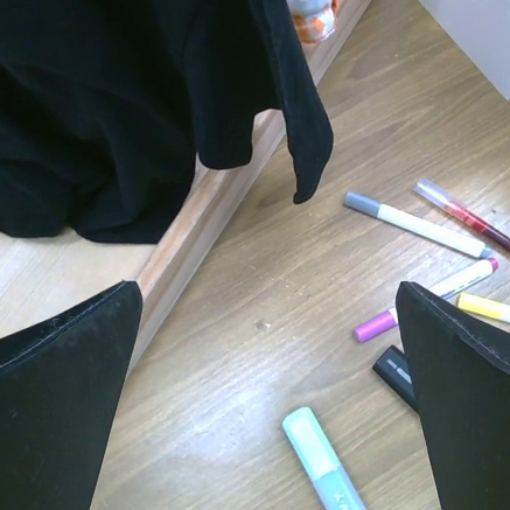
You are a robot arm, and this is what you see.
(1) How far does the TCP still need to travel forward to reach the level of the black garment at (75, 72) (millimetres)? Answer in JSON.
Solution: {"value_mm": 127}
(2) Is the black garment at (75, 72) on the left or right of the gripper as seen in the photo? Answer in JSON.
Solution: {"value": "left"}
